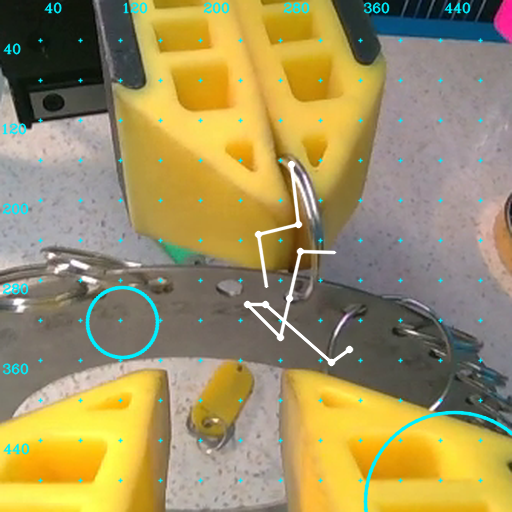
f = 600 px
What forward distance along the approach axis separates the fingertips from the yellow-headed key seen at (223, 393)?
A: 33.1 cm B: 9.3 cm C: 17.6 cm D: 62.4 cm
C
